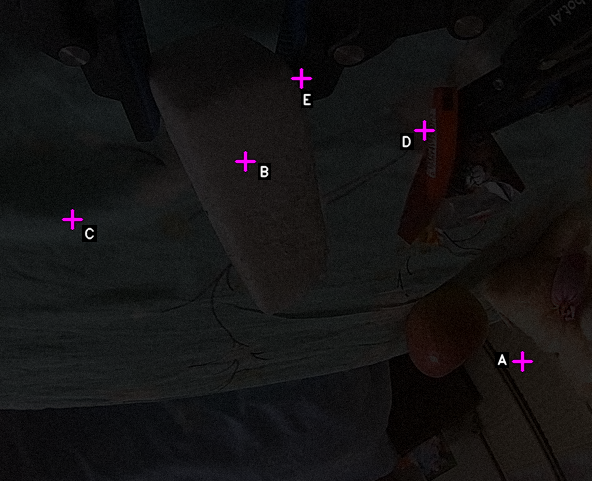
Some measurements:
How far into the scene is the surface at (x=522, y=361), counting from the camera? About 143.3 cm.
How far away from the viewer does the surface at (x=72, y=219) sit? About 15.7 cm.
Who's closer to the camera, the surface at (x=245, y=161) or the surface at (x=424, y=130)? The surface at (x=245, y=161).
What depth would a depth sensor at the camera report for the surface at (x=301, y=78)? About 8.8 cm.
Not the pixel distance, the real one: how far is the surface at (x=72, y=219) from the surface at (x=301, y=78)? About 12.3 cm.
